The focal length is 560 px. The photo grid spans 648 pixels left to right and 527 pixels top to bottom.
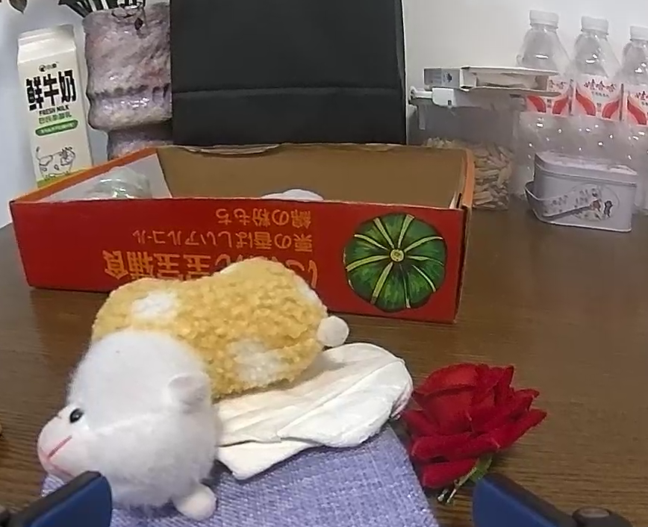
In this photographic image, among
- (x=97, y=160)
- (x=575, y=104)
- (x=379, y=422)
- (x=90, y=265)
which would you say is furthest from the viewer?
(x=97, y=160)

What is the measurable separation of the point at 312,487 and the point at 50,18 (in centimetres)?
79.9

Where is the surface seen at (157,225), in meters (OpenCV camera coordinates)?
(-0.106, -0.026, 0.343)

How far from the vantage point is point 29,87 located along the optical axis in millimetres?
558

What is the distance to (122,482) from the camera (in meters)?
0.158

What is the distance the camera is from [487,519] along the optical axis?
0.377ft

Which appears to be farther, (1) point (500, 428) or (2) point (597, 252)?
(2) point (597, 252)

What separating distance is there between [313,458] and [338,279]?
5.81 inches

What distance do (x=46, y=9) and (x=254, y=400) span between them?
756 mm

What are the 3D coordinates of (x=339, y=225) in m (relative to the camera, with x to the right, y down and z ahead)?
(0.009, -0.022, 0.314)

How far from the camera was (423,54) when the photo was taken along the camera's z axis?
0.631 meters

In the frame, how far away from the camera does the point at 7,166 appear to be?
80.4cm

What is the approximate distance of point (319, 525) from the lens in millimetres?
162

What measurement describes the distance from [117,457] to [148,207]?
0.694 feet

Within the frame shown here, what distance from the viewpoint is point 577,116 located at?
56.4cm

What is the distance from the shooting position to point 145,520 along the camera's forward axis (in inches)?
6.73

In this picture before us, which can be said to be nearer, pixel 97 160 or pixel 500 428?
pixel 500 428

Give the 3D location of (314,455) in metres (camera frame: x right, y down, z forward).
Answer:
(-0.003, 0.070, 0.195)

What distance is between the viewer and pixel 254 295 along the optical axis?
0.226 meters

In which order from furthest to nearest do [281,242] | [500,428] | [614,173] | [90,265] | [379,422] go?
[614,173]
[90,265]
[281,242]
[379,422]
[500,428]

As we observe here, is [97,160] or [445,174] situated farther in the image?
[97,160]

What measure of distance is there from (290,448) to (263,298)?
0.063m

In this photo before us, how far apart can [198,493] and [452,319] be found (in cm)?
19.5
